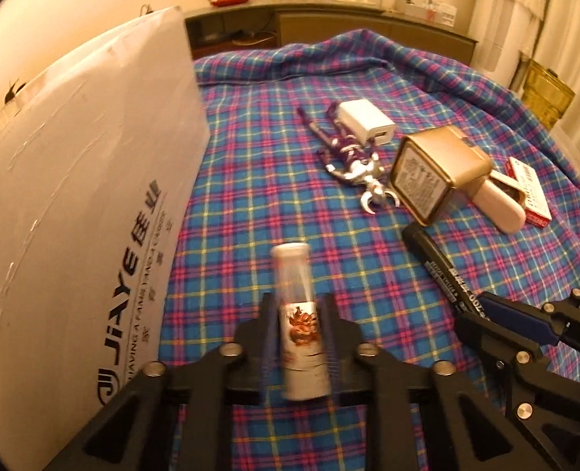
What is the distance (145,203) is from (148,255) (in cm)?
2.5

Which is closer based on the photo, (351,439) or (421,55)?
(351,439)

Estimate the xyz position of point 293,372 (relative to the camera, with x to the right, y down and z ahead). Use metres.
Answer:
(0.001, 0.060, 0.100)

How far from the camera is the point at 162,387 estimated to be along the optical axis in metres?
0.059

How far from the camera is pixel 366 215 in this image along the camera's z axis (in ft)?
0.513

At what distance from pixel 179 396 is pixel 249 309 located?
0.067 metres

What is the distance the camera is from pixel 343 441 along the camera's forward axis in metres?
0.090

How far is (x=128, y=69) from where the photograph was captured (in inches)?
2.97

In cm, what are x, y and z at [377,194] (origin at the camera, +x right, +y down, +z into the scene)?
(5.6, -2.6, 15.5)

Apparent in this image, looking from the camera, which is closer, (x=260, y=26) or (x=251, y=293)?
(x=251, y=293)

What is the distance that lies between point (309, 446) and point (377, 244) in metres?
0.118

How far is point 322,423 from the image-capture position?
0.096 metres

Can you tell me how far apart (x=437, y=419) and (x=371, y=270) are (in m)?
0.096

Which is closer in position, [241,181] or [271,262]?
[271,262]

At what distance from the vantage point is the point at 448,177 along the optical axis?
115mm

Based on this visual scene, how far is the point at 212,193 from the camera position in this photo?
0.556ft

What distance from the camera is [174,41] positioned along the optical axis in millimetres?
114

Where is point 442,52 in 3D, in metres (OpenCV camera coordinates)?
(0.859, -1.047, 0.977)

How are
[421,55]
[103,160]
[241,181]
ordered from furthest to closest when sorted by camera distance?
[421,55] → [241,181] → [103,160]

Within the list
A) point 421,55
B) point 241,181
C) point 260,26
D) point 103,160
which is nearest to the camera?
point 103,160

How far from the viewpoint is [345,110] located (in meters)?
0.191

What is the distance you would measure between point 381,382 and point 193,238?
0.131 metres

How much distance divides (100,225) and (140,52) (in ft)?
0.270
